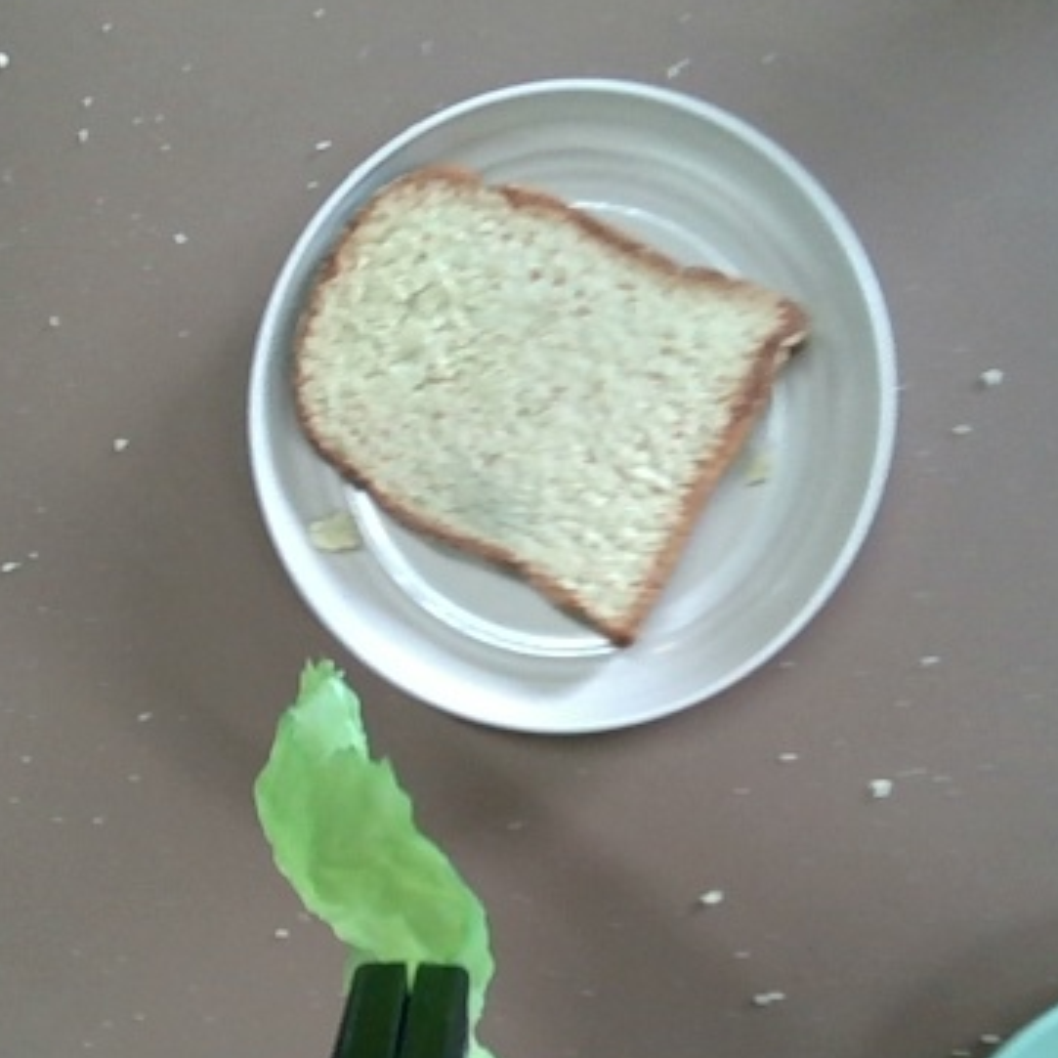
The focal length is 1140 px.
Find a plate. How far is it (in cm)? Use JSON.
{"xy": [669, 165], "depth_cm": 34.3}
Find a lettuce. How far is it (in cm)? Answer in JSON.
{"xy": [356, 860], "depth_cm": 15.8}
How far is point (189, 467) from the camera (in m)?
0.400
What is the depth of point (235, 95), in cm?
39.1
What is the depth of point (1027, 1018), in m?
0.350
